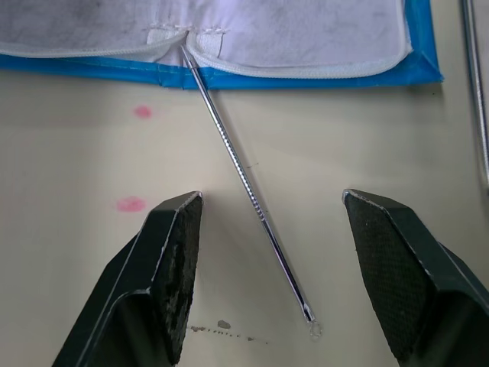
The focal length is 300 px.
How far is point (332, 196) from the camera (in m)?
0.107
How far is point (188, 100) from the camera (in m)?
0.112
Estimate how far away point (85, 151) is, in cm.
10.9
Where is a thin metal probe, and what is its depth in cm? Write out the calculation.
Pixel: (316, 332)
Endpoints: (184, 46), (318, 337)
Size in pixels = sqrt((318 - 184)^2 + (337 - 46)^2) = 320 px
Real size: about 11.5 cm
Depth = focal length * real size / size in pixels = 300 * 11.5 / 320 = 10.8 cm
